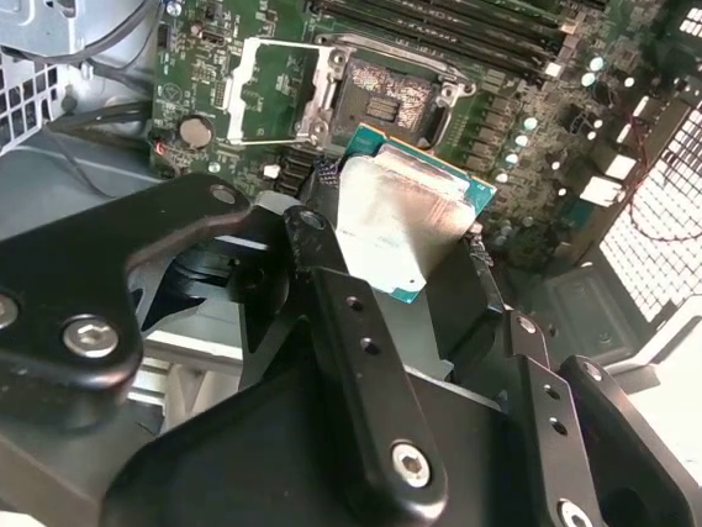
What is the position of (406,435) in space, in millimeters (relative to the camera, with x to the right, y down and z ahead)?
(7, 23, 66)

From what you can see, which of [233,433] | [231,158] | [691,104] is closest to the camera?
[233,433]

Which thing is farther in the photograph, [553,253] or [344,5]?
[553,253]

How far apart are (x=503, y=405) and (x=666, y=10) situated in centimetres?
29.0

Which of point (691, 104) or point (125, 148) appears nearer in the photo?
point (691, 104)

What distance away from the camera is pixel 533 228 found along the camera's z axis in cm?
36.1

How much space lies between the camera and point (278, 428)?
67mm

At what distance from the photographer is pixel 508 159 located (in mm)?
320

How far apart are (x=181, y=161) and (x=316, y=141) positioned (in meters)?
0.097

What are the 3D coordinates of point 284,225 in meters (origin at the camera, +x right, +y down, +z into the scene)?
(-0.015, -0.009, 0.110)

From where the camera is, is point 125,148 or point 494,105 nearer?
point 494,105

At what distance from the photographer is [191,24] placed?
282mm

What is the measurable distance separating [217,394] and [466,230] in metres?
0.329

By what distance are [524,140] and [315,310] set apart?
27.1 centimetres

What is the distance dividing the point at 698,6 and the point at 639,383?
202 mm

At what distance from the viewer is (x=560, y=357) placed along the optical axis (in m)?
0.290

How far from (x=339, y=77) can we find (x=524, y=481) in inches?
10.65

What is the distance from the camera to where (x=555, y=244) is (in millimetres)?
346

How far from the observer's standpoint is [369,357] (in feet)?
0.250

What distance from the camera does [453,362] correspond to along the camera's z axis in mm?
128

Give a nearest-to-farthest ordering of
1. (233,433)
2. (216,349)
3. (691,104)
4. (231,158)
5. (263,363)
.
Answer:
1. (233,433)
2. (263,363)
3. (216,349)
4. (691,104)
5. (231,158)

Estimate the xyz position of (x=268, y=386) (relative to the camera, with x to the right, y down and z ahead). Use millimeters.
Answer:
(-12, 18, 73)

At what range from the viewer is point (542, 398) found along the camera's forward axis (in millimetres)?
89
